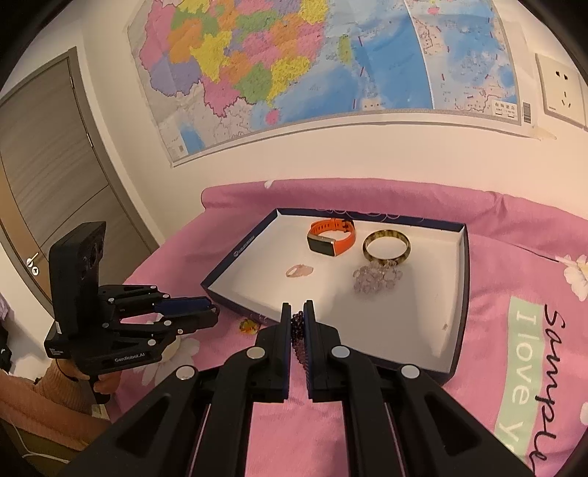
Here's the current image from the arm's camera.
Q1. Discarding the one that sits higher in the picture, which of the orange watch or the map is kept?
A1. the orange watch

Q2. Which side of the frame, right or left, would you cut away to lose the orange watch while keeping the map?
A2. right

Q3. If this photo were mirrored by mistake, on which side of the map would the orange watch appear, left or right?
A3. left

